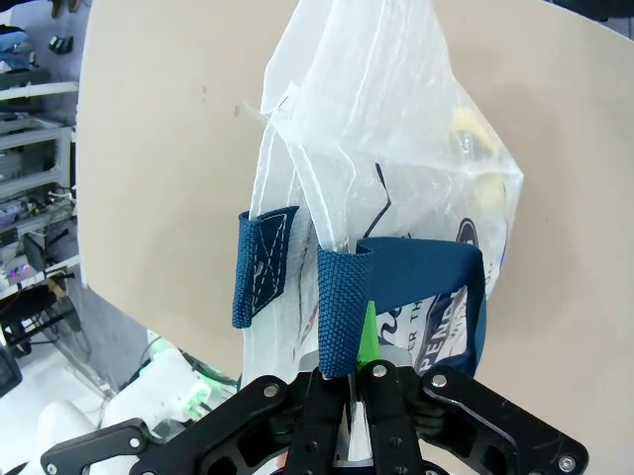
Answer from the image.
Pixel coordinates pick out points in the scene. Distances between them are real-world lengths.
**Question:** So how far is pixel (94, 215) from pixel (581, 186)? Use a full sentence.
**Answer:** distance from pixel (94, 215) to pixel (581, 186) is roughly 70.4 centimeters

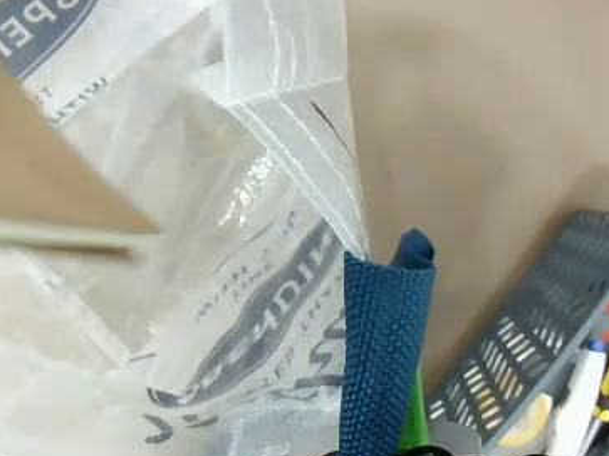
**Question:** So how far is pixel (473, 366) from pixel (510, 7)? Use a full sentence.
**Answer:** distance from pixel (473, 366) to pixel (510, 7) is roughly 23.4 centimeters

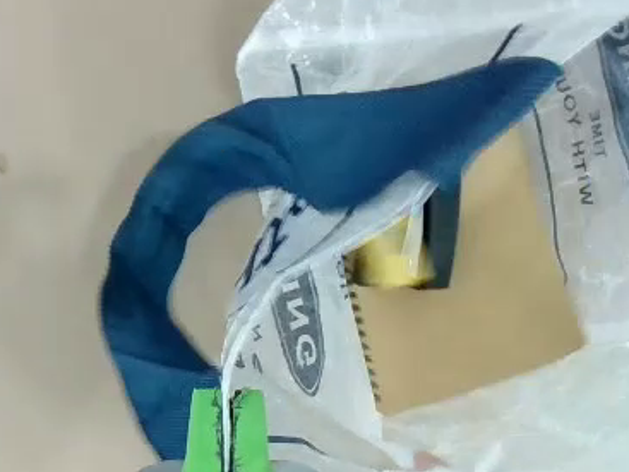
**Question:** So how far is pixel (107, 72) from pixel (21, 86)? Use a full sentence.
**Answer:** distance from pixel (107, 72) to pixel (21, 86) is roughly 5.3 centimeters

